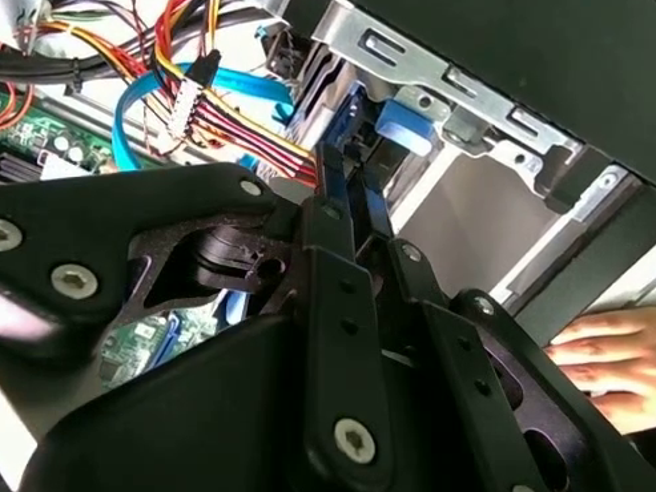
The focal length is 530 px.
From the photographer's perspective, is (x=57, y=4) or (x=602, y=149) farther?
(x=57, y=4)

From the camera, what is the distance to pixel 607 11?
0.412 ft

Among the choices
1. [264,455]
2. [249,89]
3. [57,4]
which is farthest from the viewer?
[57,4]

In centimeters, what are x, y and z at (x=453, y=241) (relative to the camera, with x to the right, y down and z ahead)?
(6.1, -0.3, 26.0)

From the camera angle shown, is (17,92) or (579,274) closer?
(579,274)

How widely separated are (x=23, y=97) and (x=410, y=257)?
262 mm

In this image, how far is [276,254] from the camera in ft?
0.377

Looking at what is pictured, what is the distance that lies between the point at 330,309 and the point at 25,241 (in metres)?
0.046

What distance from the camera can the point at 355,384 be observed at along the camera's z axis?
75mm

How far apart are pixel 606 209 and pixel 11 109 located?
284 mm

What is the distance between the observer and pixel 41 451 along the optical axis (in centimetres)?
5.7

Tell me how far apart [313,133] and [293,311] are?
0.298 ft

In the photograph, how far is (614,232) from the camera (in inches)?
6.35

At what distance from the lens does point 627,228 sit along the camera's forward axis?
0.160 metres

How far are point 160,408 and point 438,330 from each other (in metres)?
0.052

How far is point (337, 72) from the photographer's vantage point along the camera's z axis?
19.1cm

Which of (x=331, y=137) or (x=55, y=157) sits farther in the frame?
(x=55, y=157)

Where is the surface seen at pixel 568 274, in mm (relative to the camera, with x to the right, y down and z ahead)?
(76, 9, 170)

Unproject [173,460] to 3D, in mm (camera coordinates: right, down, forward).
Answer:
(-18, 25, 61)

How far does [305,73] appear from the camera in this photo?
0.777 ft

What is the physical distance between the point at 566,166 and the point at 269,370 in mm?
117

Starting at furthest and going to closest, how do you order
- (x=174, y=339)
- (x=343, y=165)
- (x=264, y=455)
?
(x=174, y=339) → (x=343, y=165) → (x=264, y=455)

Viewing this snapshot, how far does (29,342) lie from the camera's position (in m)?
0.066
